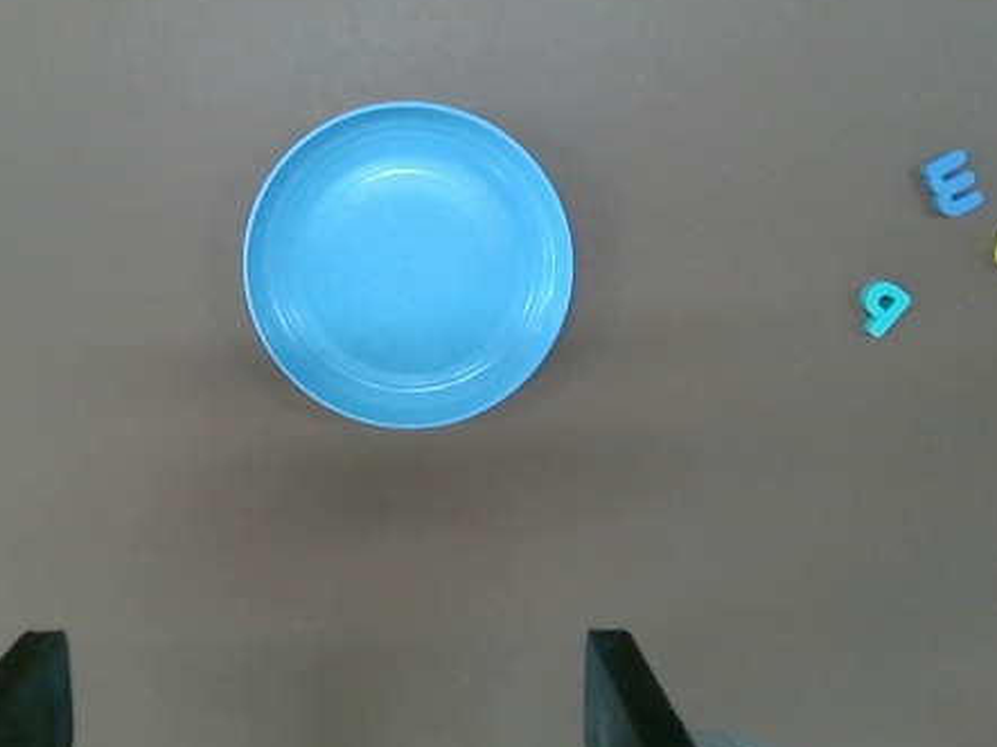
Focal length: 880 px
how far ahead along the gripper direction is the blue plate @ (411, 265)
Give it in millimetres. 383 millimetres
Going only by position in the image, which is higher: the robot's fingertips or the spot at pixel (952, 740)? the robot's fingertips
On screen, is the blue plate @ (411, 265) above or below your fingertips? above
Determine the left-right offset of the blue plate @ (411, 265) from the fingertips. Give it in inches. right 1.0 inches
